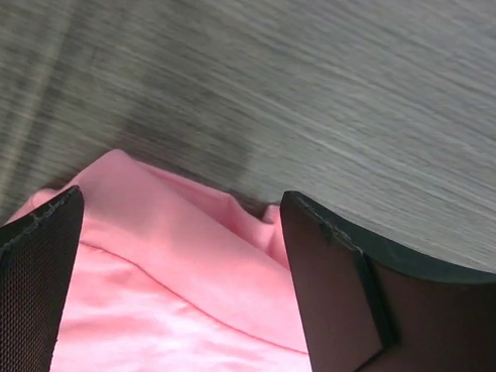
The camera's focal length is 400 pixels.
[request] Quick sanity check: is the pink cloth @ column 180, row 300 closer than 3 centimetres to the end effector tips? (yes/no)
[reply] No.
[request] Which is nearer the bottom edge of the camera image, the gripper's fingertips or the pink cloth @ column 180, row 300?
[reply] The pink cloth @ column 180, row 300.
